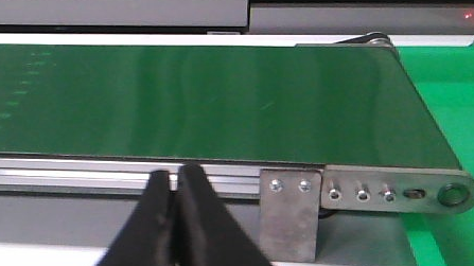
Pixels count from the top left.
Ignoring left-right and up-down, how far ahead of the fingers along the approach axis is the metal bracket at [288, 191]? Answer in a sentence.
Ignoring sideways offset, the metal bracket at [288, 191] is ahead of the fingertips along the approach axis by 15.3 centimeters.

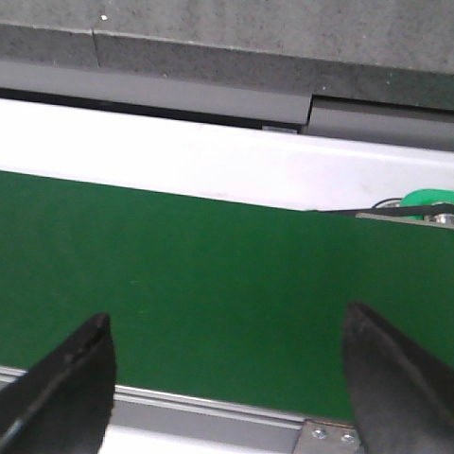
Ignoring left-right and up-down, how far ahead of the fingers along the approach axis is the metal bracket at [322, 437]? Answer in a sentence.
Ignoring sideways offset, the metal bracket at [322, 437] is ahead of the fingertips along the approach axis by 9.9 centimeters.

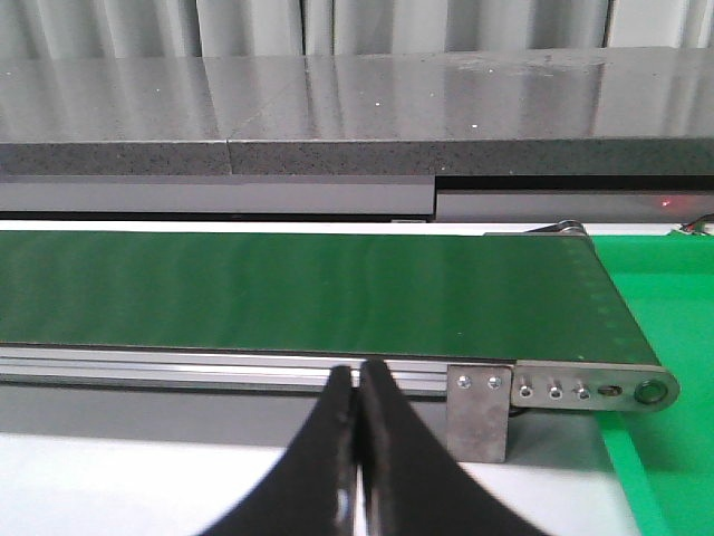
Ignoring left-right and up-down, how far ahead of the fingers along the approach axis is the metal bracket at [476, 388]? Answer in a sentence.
Ignoring sideways offset, the metal bracket at [476, 388] is ahead of the fingertips along the approach axis by 15.3 centimeters.

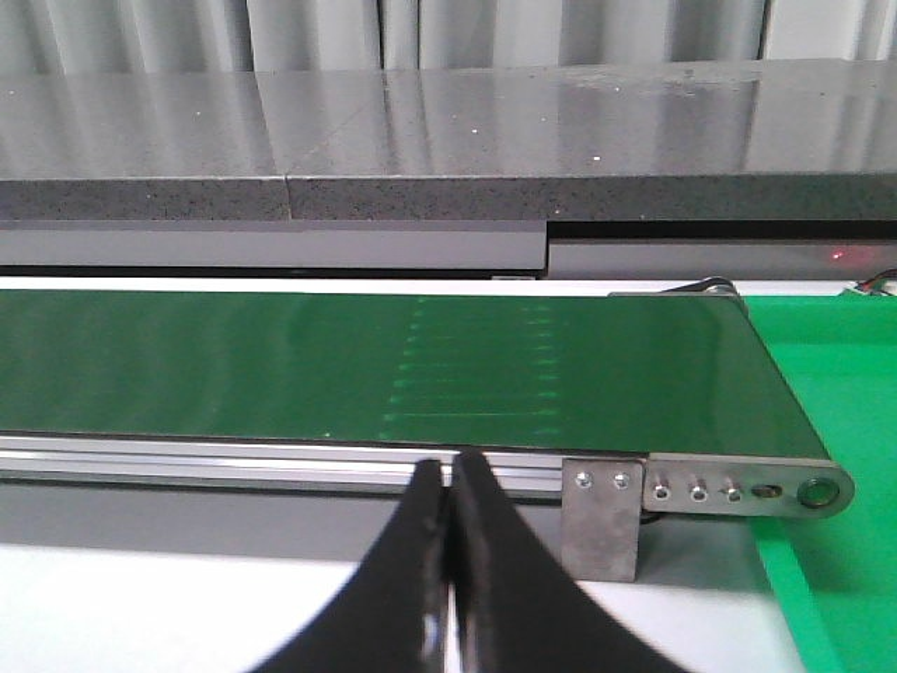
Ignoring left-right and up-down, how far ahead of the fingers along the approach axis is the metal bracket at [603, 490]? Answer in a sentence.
Ignoring sideways offset, the metal bracket at [603, 490] is ahead of the fingertips along the approach axis by 15.2 centimeters.

